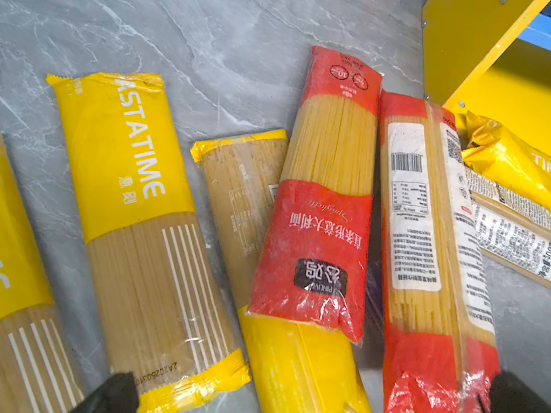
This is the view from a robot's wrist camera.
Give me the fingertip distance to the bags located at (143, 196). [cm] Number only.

23

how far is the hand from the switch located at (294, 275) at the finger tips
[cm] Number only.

no switch in this image

